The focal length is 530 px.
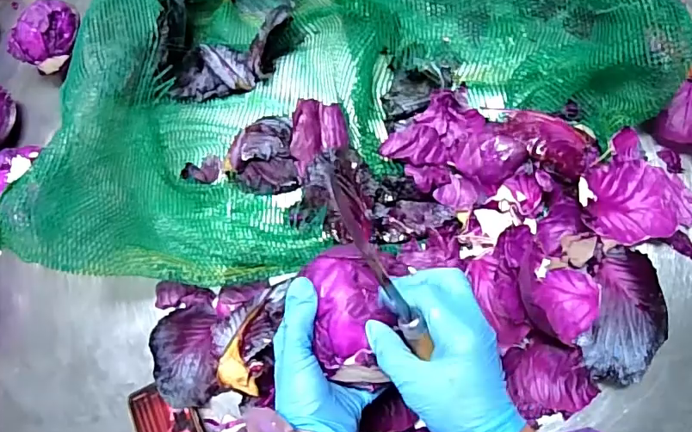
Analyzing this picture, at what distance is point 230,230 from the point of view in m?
0.563

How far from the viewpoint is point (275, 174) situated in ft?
1.894

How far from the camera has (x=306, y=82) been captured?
59.4 centimetres

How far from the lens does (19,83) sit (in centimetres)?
70.6

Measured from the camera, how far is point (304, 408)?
1.148ft

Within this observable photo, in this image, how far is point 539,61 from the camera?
20.38 inches

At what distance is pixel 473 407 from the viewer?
30.9 centimetres

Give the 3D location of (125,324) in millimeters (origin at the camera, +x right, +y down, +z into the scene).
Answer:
(-261, 121, 576)

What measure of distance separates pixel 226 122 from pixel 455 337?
403 mm

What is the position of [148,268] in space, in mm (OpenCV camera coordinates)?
(-203, 50, 516)

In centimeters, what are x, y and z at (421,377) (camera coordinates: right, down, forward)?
(4.8, 10.3, 32.5)

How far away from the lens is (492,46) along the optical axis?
1.837 feet

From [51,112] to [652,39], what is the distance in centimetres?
73.0

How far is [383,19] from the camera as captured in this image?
1.838 ft
